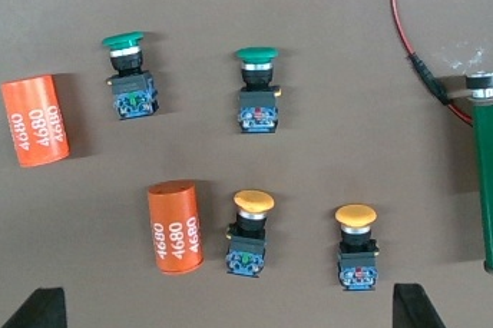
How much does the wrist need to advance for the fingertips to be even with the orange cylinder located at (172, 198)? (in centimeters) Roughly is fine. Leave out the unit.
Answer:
35
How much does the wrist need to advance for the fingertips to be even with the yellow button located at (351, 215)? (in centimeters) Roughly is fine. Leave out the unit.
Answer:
36
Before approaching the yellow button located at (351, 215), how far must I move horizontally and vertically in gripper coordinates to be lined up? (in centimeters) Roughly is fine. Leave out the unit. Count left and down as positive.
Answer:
[-9, +9]
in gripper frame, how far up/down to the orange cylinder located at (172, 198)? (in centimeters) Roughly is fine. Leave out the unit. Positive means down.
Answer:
+7
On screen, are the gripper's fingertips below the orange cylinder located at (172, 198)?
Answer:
yes
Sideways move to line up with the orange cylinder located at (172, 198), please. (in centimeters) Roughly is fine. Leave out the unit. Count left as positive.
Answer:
+8
